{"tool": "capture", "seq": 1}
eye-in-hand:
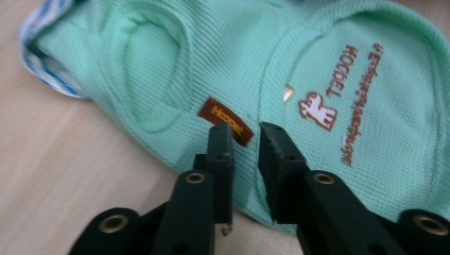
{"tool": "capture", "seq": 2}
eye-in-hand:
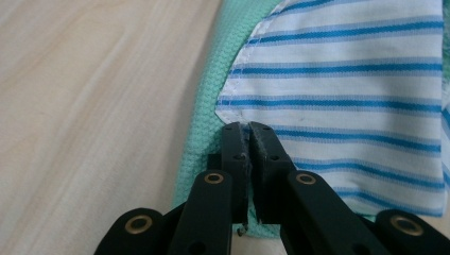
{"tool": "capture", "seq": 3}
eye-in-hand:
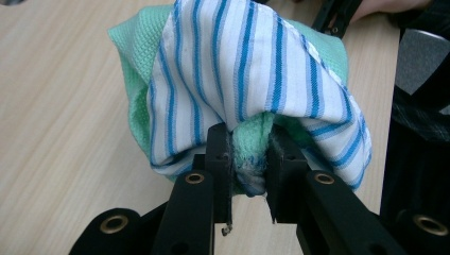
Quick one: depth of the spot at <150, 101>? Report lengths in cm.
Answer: 10.5cm.
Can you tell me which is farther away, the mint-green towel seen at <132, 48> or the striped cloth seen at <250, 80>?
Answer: The mint-green towel is further.
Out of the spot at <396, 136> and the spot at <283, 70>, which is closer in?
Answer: The spot at <283, 70> is closest.
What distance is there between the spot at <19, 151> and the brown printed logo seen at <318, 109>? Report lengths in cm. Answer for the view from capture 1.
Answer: About 16.6cm, straight-line.
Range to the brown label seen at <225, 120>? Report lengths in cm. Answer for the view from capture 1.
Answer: It's about 10.5cm away.
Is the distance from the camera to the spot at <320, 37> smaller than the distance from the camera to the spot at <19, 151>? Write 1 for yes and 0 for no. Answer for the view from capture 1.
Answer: 0
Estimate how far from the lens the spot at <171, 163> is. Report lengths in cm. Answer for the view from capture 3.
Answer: It's roughly 10.7cm from the lens.
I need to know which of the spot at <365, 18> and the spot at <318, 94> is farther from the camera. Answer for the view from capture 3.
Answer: The spot at <365, 18> is deeper.
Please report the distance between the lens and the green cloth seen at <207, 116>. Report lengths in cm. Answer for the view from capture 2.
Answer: That's 9.9cm.
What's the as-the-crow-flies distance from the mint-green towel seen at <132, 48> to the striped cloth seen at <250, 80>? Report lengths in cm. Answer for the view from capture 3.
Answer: Around 6.7cm.
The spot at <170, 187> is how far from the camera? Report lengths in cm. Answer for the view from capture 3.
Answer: I'd say 24.1cm.
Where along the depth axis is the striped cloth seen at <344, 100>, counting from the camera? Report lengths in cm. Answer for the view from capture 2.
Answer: Roughly 10.5cm from the viewpoint.
